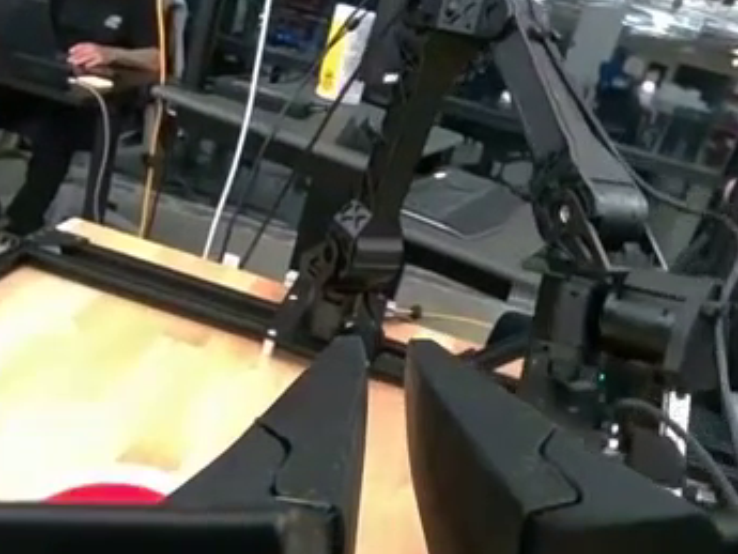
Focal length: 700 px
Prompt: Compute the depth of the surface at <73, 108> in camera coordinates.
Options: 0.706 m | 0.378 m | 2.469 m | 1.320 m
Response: 2.469 m

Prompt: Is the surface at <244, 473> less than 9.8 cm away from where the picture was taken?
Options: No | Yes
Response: Yes

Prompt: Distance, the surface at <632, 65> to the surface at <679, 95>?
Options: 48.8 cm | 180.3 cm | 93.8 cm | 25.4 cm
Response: 25.4 cm

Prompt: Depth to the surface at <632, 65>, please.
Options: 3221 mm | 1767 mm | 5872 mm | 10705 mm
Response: 3221 mm

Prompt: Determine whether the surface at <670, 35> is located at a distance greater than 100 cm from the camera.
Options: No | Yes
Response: Yes

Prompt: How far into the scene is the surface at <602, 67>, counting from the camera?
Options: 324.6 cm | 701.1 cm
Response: 324.6 cm

